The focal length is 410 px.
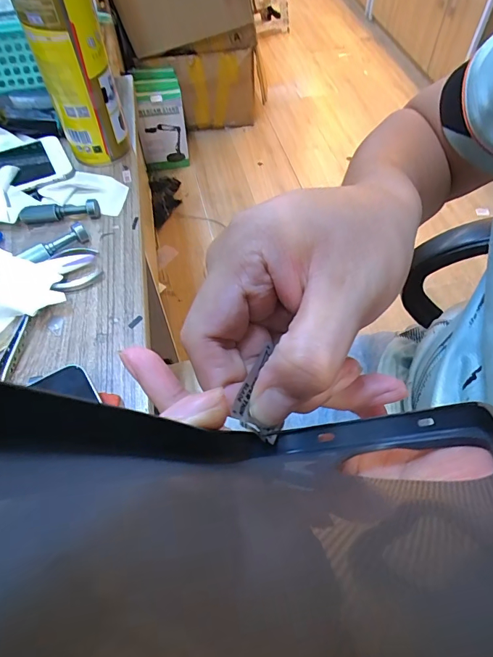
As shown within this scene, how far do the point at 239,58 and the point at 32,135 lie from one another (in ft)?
4.574

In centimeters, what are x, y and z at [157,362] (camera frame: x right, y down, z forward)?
(-3.3, 1.3, 15.4)

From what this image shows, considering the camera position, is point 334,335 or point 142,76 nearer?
point 334,335

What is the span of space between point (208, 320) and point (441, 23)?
2.137 meters

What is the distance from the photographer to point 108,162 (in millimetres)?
454

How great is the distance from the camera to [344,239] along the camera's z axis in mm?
164

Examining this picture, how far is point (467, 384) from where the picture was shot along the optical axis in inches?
12.24

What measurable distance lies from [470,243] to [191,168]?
1345mm

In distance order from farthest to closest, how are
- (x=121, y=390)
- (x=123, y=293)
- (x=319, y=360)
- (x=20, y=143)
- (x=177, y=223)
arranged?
(x=177, y=223)
(x=20, y=143)
(x=123, y=293)
(x=121, y=390)
(x=319, y=360)

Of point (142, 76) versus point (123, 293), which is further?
point (142, 76)

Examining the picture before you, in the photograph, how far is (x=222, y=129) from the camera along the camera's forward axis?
1826 millimetres

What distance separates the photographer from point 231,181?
63.82 inches

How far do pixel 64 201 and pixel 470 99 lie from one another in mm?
372

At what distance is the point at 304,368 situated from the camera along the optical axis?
14.4cm

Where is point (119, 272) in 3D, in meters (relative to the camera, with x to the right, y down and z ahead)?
(-0.114, -0.050, 0.371)

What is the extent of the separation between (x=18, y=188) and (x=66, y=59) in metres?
0.130

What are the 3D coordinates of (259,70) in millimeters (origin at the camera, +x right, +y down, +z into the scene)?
(51, -1030, 1657)

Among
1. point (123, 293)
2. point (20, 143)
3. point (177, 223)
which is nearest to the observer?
point (123, 293)

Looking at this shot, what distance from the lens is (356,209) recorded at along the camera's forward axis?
173 mm

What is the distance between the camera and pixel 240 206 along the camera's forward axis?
65.13 inches

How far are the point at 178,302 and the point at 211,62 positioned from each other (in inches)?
40.10

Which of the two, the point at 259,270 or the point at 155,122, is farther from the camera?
the point at 155,122

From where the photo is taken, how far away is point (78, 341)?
1.087 feet
